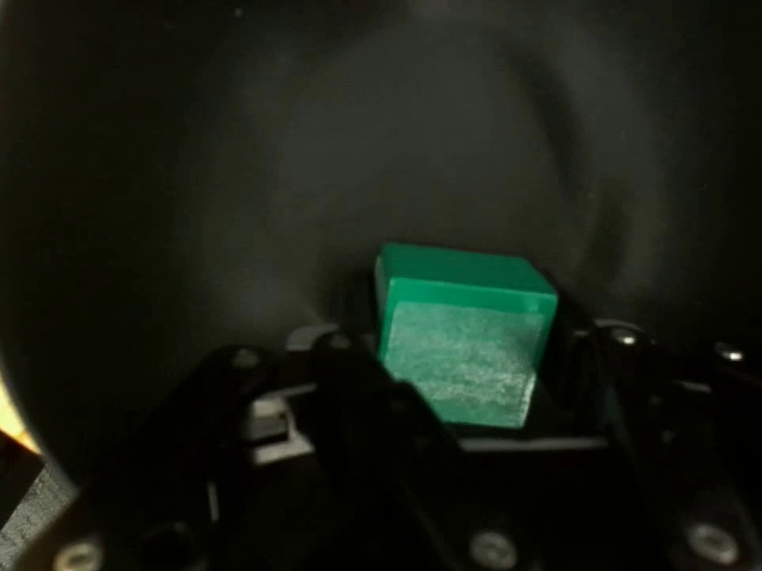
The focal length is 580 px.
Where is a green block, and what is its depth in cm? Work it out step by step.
Position in the image: (466, 302)
Edge pixels: (381, 327), (544, 347)
Size in the image = sqrt((544 - 381)^2 + (347 - 327)^2) = 164 px
Physical size: about 4.2 cm
Depth = focal length * physical size / size in the image = 580 * 4.2 / 164 = 14.9 cm
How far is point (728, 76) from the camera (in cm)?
15.7
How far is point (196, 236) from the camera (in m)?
0.161
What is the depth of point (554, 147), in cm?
17.4
